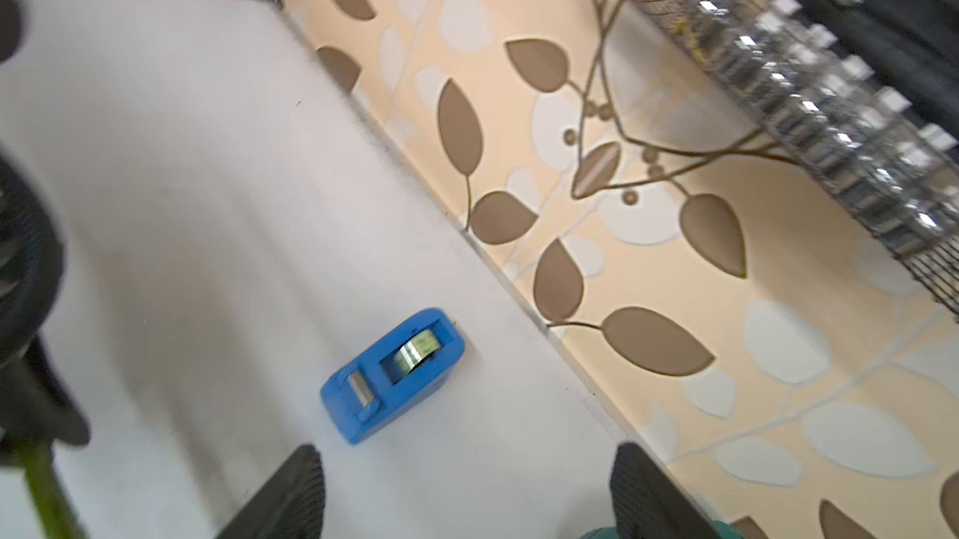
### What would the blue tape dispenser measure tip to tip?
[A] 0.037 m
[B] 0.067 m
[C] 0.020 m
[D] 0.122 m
D

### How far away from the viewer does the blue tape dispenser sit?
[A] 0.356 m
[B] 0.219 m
A

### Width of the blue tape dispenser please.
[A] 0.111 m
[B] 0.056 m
B

